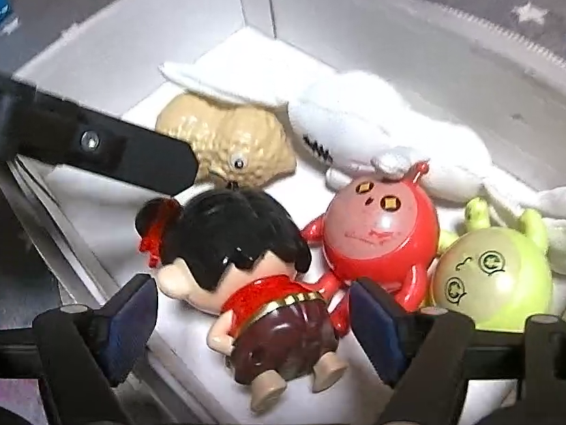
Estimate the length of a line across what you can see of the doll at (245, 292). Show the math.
Actual size ≈ 8.0 cm
Edge pixels: (197, 194), (289, 381)
Size in the image = √((289 - 197)² + (381 - 194)²) = 208 px
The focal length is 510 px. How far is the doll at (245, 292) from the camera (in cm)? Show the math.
Depth = focal length · actual size / size in the image = 510 · 8.0 / 208 = 19.6 cm
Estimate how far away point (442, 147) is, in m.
0.212
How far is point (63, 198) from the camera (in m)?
0.284
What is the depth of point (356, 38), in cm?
26.9
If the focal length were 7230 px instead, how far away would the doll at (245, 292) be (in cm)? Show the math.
Depth = focal length · actual size / size in the image = 7230 · 8.0 / 208 = 278.1 cm
